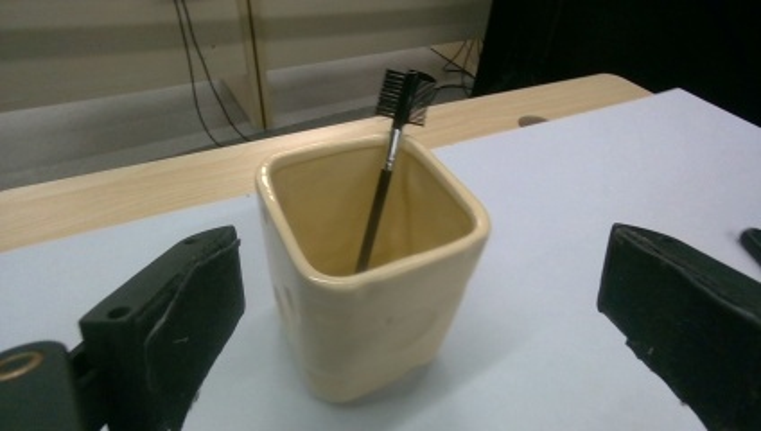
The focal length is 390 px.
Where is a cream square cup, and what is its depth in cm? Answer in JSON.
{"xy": [365, 318], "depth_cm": 14.4}
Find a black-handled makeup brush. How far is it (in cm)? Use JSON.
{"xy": [408, 92], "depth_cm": 18.4}
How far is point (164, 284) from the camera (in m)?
0.07
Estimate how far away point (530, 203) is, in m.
0.34
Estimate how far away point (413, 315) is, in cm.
16.1
